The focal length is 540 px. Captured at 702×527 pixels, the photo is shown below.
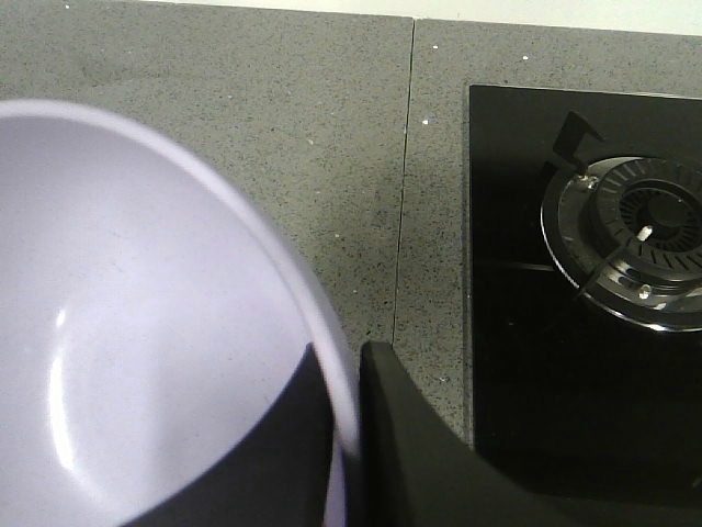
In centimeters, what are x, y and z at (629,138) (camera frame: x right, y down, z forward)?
(25.9, -9.8, 51.5)

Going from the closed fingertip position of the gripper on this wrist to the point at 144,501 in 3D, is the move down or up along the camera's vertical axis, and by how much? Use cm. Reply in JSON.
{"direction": "down", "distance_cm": 4.2}

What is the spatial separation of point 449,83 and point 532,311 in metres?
0.262

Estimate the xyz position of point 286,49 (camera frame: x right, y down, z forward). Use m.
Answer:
(-0.071, -0.211, 0.595)

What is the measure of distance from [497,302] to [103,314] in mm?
330

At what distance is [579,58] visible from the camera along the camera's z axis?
58.2 centimetres

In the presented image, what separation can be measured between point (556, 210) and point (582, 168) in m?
0.050

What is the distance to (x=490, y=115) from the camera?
1.756 ft

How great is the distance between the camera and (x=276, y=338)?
0.147 meters

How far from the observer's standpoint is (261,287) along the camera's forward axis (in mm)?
144

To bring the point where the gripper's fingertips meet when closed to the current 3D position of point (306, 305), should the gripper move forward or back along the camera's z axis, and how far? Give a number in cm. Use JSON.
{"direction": "back", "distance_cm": 2.1}

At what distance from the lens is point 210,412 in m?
0.153

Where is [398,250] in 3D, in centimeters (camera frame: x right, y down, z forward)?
(4.0, 0.6, 46.3)

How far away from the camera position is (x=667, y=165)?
1.511 feet

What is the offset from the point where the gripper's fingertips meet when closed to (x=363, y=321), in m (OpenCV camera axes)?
(0.009, 0.031, 0.308)

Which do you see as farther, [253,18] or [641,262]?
[253,18]

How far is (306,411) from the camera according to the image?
0.086 m

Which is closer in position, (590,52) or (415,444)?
(415,444)

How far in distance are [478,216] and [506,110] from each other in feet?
0.435

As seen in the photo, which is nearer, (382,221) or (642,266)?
(642,266)

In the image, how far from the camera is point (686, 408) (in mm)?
385

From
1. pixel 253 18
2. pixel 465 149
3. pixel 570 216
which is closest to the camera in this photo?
pixel 570 216

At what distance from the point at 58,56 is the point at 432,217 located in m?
0.443

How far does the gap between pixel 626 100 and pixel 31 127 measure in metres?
0.552

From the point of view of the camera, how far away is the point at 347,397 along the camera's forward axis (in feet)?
0.310

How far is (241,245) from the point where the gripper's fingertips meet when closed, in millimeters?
46

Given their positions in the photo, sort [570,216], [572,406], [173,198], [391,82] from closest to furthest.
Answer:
[173,198], [572,406], [570,216], [391,82]
